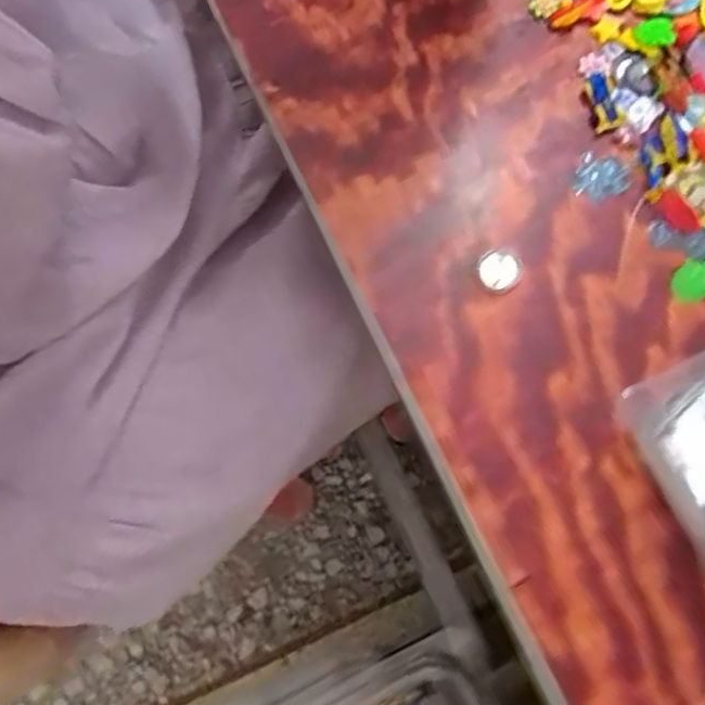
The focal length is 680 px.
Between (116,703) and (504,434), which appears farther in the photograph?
(116,703)

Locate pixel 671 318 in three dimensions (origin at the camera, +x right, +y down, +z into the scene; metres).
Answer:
(0.168, -0.019, 0.358)

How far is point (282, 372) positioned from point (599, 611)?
21.0cm

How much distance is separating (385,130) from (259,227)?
10.1 centimetres

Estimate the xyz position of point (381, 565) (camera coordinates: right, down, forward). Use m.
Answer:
(0.038, 0.275, 0.913)

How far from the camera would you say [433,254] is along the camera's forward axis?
366 mm

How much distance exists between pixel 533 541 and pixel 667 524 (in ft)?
0.213

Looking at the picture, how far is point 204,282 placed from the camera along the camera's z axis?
0.409 metres

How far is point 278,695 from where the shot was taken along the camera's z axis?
84.9 centimetres

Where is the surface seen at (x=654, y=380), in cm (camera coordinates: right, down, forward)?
(15.5, 1.3, 35.1)

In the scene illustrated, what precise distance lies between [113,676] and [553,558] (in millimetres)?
747

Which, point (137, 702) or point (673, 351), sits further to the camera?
point (137, 702)

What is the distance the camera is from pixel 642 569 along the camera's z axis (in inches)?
13.06

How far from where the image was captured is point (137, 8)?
46.6 cm

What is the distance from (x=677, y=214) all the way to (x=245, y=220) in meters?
0.254

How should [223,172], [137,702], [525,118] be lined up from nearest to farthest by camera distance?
[525,118] → [223,172] → [137,702]

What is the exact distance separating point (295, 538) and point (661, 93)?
719mm

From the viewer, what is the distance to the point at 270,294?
0.417 metres

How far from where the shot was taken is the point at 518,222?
14.62 inches

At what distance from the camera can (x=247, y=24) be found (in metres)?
0.397

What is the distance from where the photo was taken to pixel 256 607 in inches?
35.81

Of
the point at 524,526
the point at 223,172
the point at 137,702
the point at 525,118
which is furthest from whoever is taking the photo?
the point at 137,702

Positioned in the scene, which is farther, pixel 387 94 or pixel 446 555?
pixel 446 555
